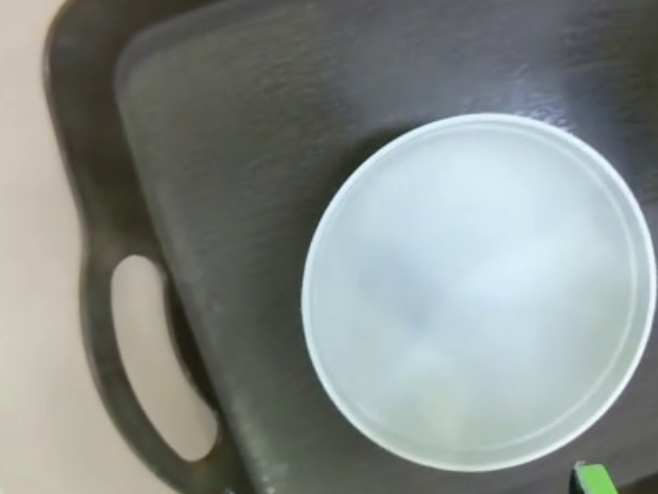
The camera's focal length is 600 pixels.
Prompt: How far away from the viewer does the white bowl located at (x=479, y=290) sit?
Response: 230 mm

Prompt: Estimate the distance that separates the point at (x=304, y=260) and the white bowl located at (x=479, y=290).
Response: 69 mm

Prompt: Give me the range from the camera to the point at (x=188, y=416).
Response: 237 mm

